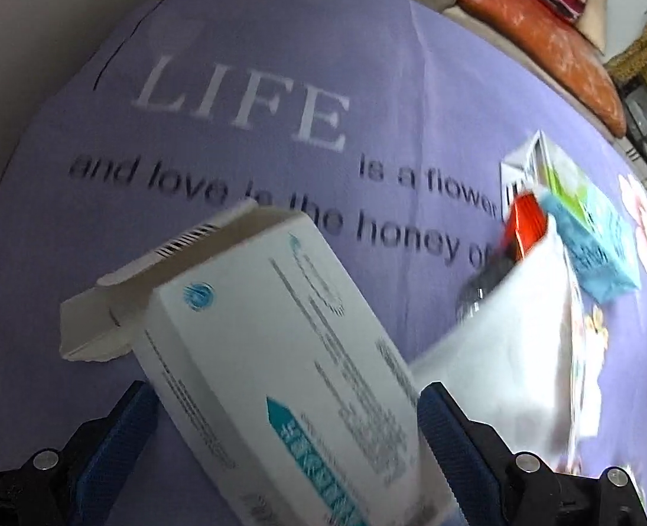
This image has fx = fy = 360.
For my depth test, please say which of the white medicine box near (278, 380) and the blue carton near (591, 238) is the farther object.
That would be the blue carton.
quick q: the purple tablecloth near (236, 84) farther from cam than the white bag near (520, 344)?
Yes.
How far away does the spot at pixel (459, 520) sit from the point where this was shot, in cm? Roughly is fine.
Roughly 12 centimetres from the viewpoint.
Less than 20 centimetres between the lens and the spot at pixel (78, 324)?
Yes.
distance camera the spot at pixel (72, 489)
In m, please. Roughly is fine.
0.05 metres.
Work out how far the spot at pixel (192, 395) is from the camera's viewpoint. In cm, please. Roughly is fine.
That's 10 centimetres.
